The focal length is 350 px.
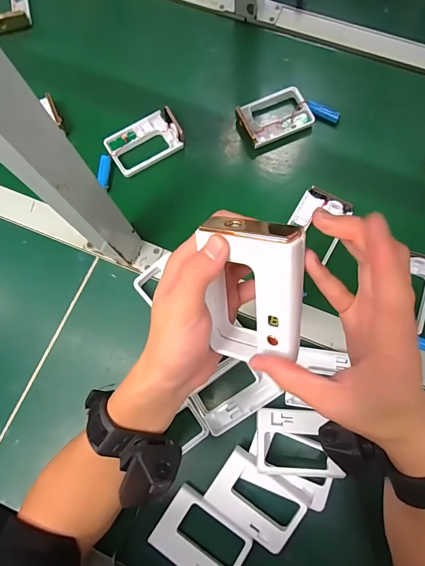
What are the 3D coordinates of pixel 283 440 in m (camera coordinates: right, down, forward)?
(0.079, 0.173, 0.378)

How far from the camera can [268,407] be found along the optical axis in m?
0.387

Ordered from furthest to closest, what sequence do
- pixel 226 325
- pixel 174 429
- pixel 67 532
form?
pixel 174 429
pixel 67 532
pixel 226 325

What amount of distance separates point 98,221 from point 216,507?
0.322 meters

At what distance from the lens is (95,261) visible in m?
0.476

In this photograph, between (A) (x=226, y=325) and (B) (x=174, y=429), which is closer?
(A) (x=226, y=325)

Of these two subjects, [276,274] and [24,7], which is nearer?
[276,274]

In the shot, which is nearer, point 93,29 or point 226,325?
point 226,325

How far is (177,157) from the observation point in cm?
51.4

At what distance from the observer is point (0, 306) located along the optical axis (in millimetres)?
481

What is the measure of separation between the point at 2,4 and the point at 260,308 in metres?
0.768

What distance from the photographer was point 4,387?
448 millimetres

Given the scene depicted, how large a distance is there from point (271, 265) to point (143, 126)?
41.5 cm

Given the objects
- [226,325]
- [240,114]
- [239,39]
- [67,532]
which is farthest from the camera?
[239,39]

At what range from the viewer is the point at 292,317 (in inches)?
8.29

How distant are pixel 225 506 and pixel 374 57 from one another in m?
0.665

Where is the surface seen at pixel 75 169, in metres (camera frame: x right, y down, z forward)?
(-0.112, -0.094, 0.304)

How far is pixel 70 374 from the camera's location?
467 millimetres

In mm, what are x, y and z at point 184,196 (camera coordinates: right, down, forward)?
(-37, -121, 500)

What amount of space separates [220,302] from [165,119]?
1.228ft

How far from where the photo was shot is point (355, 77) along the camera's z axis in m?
0.575

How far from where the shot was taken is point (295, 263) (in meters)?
0.195

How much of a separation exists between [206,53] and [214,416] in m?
0.541
